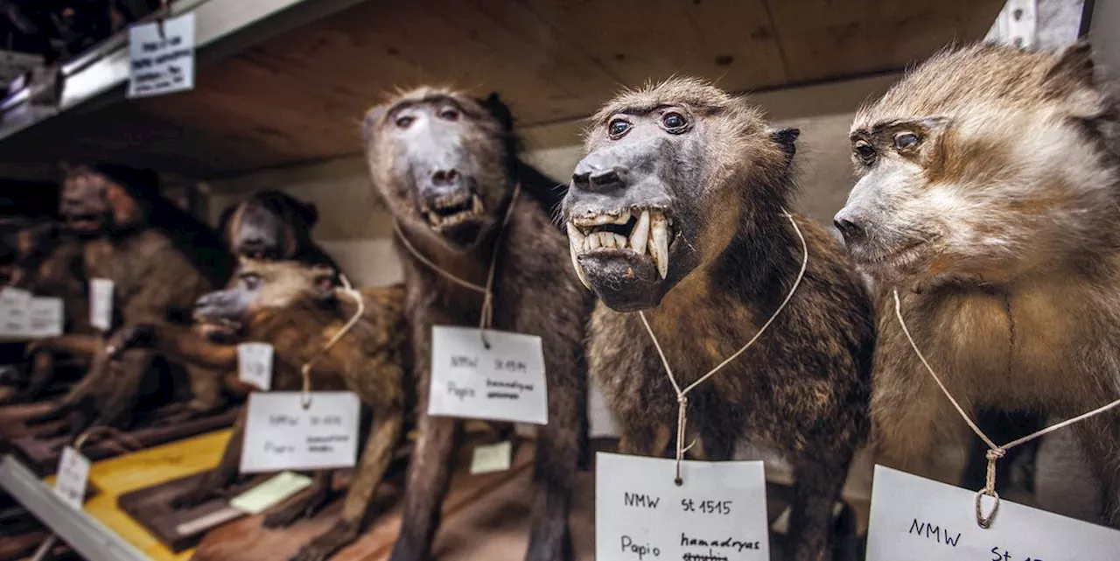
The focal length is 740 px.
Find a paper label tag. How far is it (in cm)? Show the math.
Location: (487, 375)
Endpoints: (431, 361), (547, 391)
Size in the image = sqrt((547 - 431)**2 + (391 - 361)**2) = 120 px
True size ~ 10.4 cm
Distance from the camera = focal length * true size / size in the image = 740 * 10.4 / 120 = 64.1 cm
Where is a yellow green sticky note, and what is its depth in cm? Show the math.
Location: (270, 493)
Endpoints: (232, 506), (309, 477)
Size in the image = sqrt((309 - 232)**2 + (506 - 477)**2) = 82 px
True size ~ 10.1 cm
Distance from the camera = focal length * true size / size in the image = 740 * 10.1 / 82 = 91.1 cm
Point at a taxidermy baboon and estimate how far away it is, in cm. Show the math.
Location: (295, 343)
Endpoints: (256, 260), (362, 526)
Size in the image = sqrt((362 - 256)**2 + (526 - 260)**2) = 286 px
True size ~ 32.9 cm
Distance from the camera = focal length * true size / size in the image = 740 * 32.9 / 286 = 85.1 cm
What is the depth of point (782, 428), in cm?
52.0
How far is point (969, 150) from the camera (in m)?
0.394
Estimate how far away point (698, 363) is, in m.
0.518
